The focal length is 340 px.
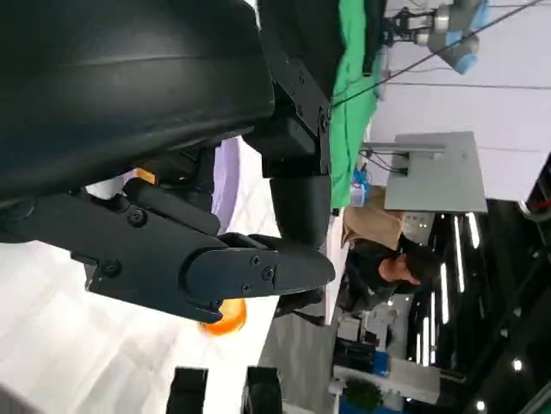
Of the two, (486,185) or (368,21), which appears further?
(486,185)

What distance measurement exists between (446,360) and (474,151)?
15.369 ft

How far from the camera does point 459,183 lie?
50.21 inches

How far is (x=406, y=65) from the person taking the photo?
1.872 m

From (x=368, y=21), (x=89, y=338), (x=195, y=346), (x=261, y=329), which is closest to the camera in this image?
(x=89, y=338)

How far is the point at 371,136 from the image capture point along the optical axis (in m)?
2.218

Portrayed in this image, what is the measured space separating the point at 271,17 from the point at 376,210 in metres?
0.848

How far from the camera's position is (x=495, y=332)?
367.5 cm

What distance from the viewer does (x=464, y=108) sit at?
193.6cm

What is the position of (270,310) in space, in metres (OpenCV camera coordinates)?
(-0.021, 0.229, 0.762)

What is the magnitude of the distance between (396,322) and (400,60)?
452.1 cm

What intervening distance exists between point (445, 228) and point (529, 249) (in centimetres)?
157.7

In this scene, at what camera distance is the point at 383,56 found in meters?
1.355

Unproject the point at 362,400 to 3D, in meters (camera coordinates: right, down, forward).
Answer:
(1.282, 2.983, 5.202)

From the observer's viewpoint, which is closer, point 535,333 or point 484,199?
point 484,199

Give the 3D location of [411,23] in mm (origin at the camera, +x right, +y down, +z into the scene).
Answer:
(420, -589, 1068)

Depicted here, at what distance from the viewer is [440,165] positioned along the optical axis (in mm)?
1369

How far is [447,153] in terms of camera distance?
1.410 metres

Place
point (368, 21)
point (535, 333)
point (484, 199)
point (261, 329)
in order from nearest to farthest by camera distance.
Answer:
point (261, 329), point (368, 21), point (484, 199), point (535, 333)

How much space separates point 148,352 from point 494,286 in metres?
4.503

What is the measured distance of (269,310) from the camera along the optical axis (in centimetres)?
76.2

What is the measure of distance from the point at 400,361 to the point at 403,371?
0.441ft
